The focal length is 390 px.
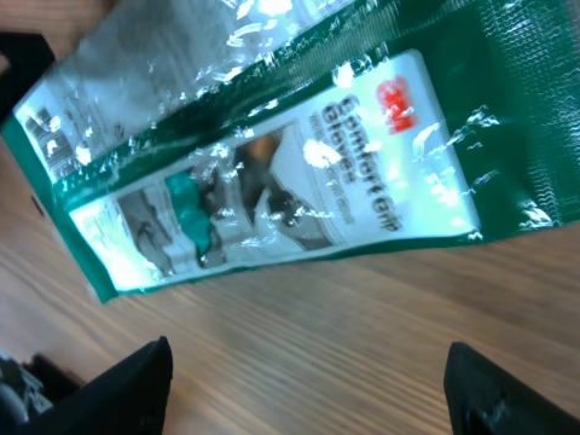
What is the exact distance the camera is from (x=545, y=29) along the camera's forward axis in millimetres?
100

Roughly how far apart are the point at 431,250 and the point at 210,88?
0.358ft

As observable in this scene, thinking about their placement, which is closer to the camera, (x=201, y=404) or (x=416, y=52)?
(x=416, y=52)

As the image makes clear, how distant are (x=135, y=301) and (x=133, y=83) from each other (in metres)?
0.158

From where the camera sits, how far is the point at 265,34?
140 millimetres

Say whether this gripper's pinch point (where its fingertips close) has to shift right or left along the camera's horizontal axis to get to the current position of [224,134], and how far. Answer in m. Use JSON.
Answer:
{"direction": "left", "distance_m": 0.032}

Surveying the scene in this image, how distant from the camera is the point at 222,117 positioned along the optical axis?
0.538 ft

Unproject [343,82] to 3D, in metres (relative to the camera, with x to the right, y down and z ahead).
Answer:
(0.018, -0.045, 0.129)

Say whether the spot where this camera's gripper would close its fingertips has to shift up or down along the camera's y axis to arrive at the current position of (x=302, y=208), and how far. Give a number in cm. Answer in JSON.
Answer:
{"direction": "up", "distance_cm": 3.8}

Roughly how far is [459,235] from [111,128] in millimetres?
178

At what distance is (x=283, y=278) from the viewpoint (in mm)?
192

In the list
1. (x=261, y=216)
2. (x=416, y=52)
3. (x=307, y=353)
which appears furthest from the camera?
(x=307, y=353)

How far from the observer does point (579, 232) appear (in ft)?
0.373

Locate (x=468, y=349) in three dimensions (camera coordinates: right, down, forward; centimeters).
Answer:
(3.9, 2.9, 8.4)

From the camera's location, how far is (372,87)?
0.409 ft

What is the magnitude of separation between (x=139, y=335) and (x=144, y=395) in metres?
0.240

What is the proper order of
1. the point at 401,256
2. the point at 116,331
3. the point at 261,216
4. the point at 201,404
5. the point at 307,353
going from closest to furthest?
the point at 401,256 < the point at 261,216 < the point at 307,353 < the point at 201,404 < the point at 116,331

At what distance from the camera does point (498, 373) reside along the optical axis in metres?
0.072

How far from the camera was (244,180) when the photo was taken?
169 mm

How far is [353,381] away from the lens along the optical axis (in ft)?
0.631

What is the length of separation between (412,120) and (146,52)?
12.3 cm

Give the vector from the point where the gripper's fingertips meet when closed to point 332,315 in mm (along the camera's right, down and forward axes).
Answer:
(16, 11, 88)

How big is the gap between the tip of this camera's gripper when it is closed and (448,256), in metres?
0.073

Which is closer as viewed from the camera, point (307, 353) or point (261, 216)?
point (261, 216)

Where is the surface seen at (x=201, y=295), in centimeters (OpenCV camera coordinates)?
(-5.2, 4.6, 23.6)

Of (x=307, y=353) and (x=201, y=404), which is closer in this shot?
(x=307, y=353)

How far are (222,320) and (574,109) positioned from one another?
19.7 centimetres
